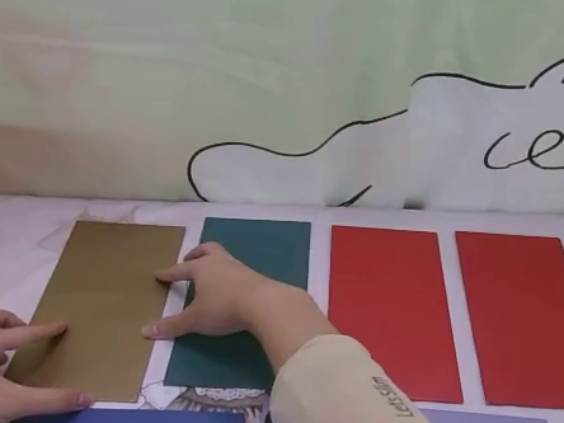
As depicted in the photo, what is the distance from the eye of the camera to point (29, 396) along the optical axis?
16.78 inches

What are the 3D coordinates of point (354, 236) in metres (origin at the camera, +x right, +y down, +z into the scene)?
(0.074, 0.029, 0.615)

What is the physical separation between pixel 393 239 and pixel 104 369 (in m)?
0.305

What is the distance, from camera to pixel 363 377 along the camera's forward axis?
328mm

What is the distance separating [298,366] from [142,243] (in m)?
0.303

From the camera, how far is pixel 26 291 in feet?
1.818

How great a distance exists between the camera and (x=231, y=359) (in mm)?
494

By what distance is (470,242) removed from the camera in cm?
60.7

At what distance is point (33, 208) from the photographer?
0.647 metres

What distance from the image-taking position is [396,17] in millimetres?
490

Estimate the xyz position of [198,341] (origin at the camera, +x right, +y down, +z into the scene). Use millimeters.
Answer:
(-70, 121, 506)

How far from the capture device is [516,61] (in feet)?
1.674

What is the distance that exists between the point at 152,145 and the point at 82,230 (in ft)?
0.386

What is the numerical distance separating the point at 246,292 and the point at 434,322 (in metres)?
0.190

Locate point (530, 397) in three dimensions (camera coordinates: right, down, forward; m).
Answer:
(0.197, 0.162, 0.458)

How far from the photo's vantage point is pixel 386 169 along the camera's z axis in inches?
24.48
